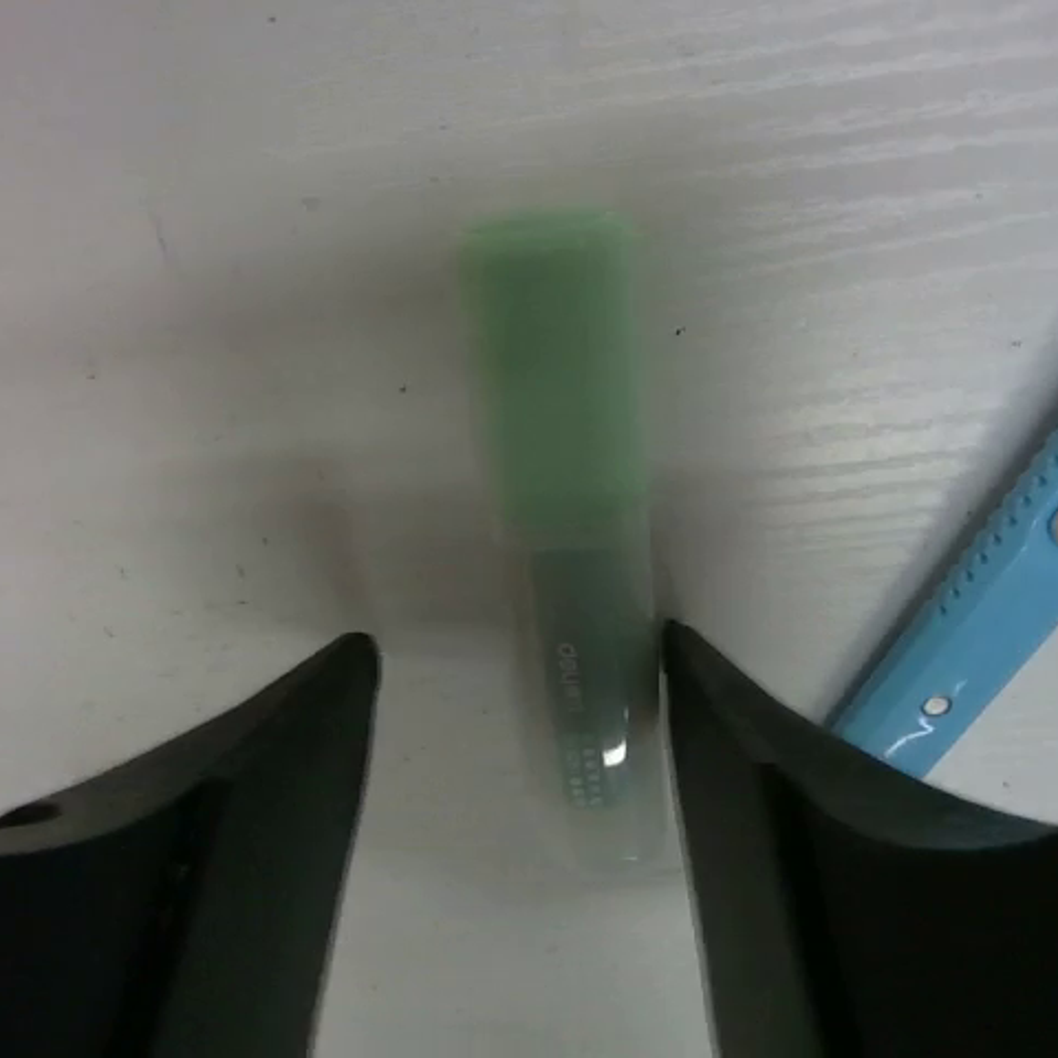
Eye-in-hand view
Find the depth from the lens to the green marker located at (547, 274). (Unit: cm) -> 11.9 cm.
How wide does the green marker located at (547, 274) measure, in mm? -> 22 mm.
